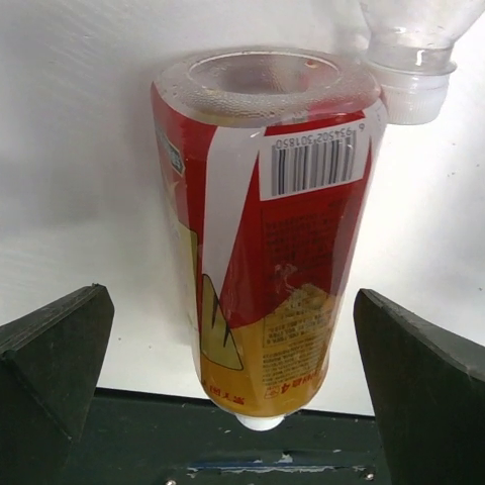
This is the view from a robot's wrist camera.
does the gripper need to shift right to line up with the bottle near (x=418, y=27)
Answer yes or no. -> yes
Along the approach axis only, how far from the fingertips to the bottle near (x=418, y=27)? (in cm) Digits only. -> 6.2
